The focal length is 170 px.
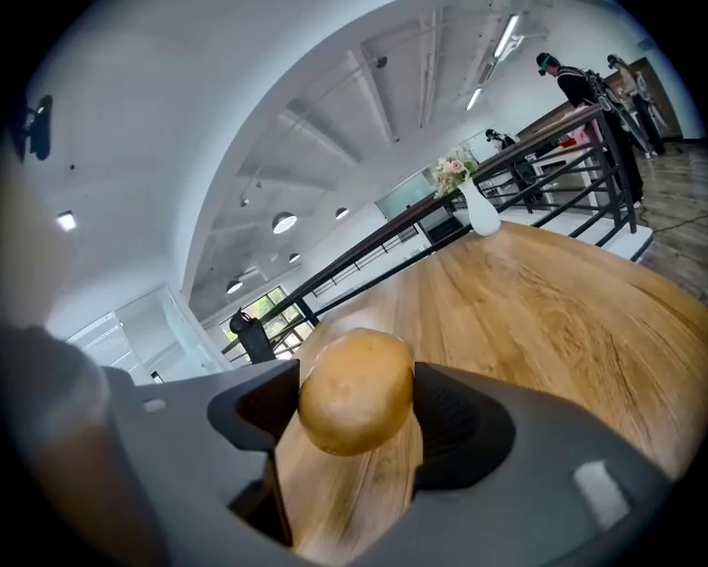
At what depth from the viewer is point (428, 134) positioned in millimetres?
3858

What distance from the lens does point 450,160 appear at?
427mm

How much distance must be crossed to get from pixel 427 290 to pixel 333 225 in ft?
21.721

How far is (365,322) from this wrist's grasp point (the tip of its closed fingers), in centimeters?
45.7

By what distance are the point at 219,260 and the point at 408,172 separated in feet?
22.334

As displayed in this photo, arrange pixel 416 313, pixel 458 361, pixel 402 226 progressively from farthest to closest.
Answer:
pixel 402 226, pixel 416 313, pixel 458 361

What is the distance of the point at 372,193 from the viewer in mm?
5540

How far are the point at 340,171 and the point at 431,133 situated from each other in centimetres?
319.4

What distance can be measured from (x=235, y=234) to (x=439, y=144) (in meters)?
6.752

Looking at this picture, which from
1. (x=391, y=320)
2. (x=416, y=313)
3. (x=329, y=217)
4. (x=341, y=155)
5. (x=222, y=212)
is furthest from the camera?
(x=329, y=217)

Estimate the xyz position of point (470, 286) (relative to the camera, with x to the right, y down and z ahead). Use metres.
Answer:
(0.276, 0.012, 0.352)

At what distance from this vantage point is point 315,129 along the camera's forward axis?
2768mm

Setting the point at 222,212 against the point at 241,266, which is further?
the point at 241,266

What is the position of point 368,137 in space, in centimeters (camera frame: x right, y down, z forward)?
(40.7, -418.5, 398.8)

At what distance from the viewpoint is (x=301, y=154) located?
3.414 meters

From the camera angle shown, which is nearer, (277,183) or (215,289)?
(277,183)

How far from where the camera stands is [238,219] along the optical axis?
386.2cm

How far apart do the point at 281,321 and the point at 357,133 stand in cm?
636.8

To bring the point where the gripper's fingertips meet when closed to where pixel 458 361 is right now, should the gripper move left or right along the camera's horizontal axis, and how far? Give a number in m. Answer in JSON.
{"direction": "right", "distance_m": 0.166}

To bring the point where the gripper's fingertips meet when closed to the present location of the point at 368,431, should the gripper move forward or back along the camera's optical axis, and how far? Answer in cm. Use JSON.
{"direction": "back", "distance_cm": 3.7}

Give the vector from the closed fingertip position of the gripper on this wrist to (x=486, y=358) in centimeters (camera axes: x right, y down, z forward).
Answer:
(19.3, 5.6, 8.2)

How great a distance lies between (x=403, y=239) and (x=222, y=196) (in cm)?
514.3

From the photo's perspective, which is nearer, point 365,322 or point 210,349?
point 365,322

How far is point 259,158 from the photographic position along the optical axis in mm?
2718

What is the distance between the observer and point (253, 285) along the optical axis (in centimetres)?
551.6

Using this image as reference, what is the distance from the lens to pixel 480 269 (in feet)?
1.234

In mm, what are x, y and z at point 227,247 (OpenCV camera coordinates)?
(-3908, -1037, 4345)
